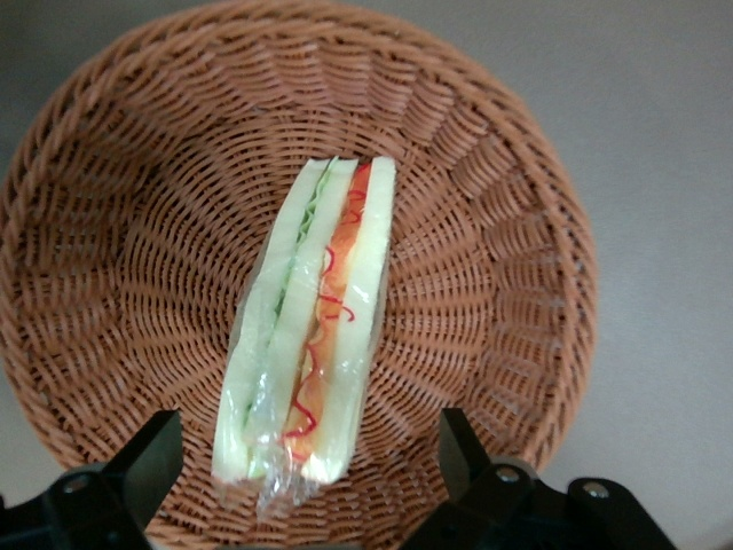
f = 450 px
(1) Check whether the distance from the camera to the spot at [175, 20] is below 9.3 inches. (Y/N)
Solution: Y
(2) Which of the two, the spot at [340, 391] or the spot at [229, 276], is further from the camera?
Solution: The spot at [229, 276]
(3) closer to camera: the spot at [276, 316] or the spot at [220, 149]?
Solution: The spot at [276, 316]
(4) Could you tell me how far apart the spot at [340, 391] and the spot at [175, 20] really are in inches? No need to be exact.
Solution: 7 inches
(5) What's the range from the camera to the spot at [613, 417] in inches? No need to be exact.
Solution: 11 inches
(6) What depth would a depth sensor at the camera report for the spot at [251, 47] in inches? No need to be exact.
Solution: 8 inches
